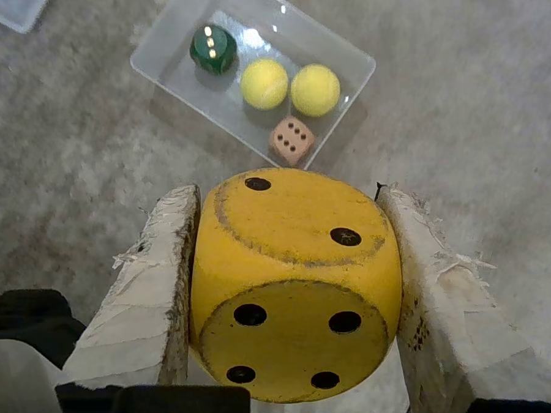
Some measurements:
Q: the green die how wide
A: 0.060 meters
